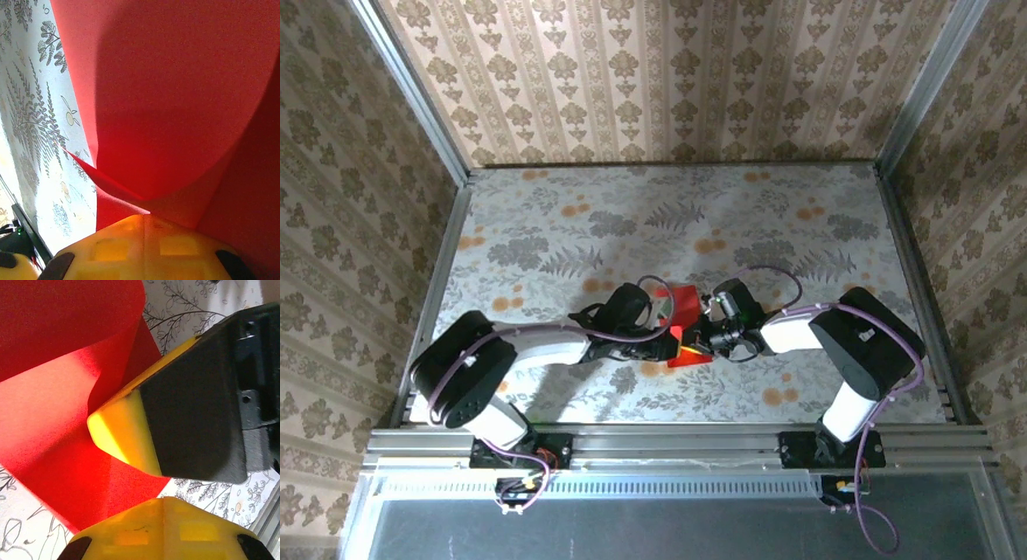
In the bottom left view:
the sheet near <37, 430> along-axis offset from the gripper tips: 1.6 cm
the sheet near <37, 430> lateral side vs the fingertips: Left
